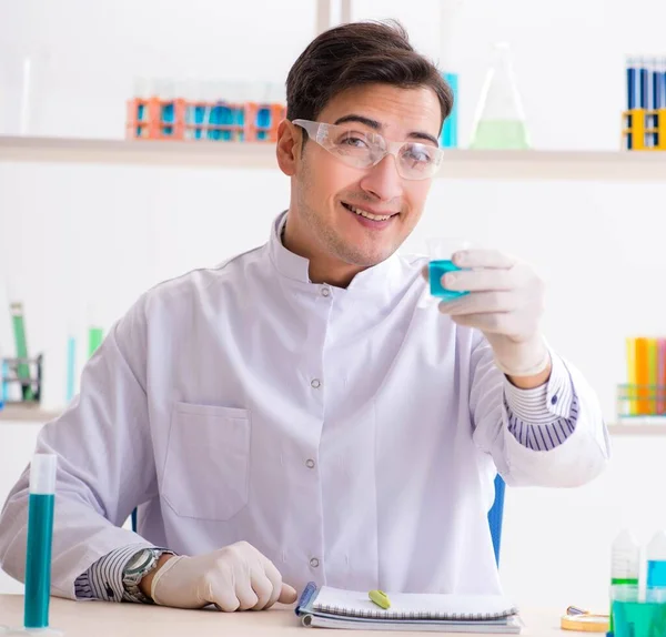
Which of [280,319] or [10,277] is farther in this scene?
[10,277]

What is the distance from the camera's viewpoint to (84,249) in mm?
3057

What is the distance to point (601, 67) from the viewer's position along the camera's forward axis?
3.07 m

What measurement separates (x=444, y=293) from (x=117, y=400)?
28.5 inches

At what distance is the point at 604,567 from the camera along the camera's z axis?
3.04m

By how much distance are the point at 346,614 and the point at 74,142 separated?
155 cm

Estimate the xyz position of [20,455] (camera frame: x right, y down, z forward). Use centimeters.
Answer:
(-89, 39, 307)

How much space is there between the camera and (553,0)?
3074mm

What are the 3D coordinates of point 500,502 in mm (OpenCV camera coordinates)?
(303, 333, 1954)

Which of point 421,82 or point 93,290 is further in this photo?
point 93,290

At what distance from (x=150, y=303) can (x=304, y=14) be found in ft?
4.47

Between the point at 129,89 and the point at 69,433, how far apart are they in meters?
1.49

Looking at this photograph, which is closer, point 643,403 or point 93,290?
point 643,403

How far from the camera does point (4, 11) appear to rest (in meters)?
3.08

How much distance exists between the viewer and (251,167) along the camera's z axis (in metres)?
2.65

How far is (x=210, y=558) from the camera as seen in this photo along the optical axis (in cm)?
144

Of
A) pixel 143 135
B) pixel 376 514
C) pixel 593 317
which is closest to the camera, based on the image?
pixel 376 514

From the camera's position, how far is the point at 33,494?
1.21m

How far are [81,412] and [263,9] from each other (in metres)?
1.59

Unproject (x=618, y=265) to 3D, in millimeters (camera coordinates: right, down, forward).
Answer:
(808, -149, 3045)

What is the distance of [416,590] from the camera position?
6.00ft

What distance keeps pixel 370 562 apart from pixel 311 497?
15 centimetres

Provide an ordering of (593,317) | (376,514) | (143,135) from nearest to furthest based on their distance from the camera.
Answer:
1. (376,514)
2. (143,135)
3. (593,317)
